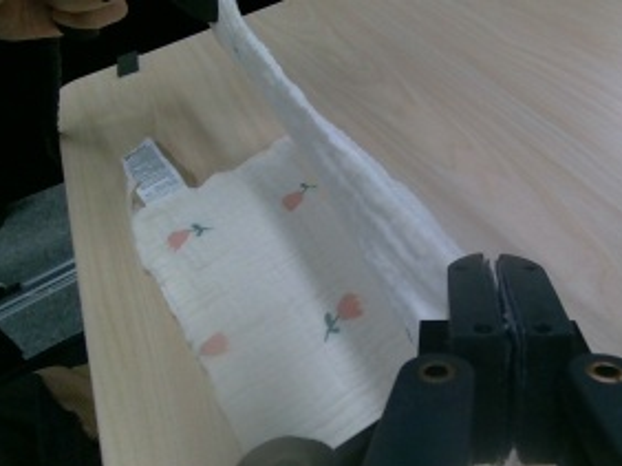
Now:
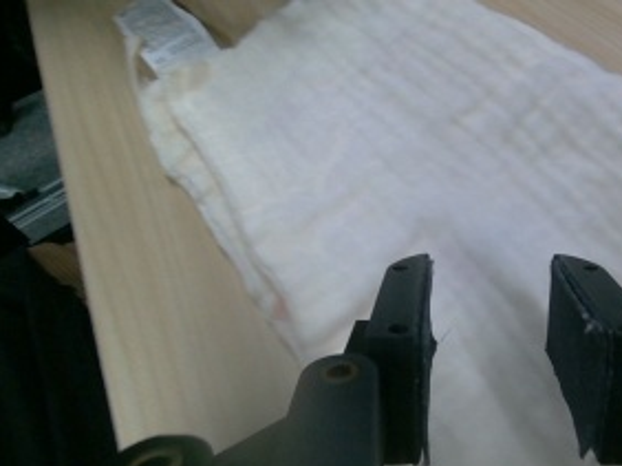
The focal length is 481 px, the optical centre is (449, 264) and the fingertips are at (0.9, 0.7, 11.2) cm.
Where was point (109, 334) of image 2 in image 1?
[110, 450]
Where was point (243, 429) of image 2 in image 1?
out of view
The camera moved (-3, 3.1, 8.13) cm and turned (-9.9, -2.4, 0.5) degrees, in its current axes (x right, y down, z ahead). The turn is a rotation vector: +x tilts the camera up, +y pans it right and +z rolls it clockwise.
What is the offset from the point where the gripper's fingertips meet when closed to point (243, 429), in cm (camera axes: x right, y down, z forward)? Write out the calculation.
Match in image 1: out of view, so can't triangulate
Depth ≈ 13.2 cm
Right of the camera = (x − centre x) × depth ÷ focal length = (243 − 449) × 13.2 ÷ 481 = -5.7 cm
Down from the camera = (y − centre y) × depth ÷ focal length = (429 − 264) × 13.2 ÷ 481 = 4.5 cm
From the fingertips = (right, down, depth) − fingertips = (-5.7, 4.5, 13.2) − (0.9, 0.7, 11.2) = (-6.6, 3.8, 2.0) cm
Would closing now pinch that exact spot? no
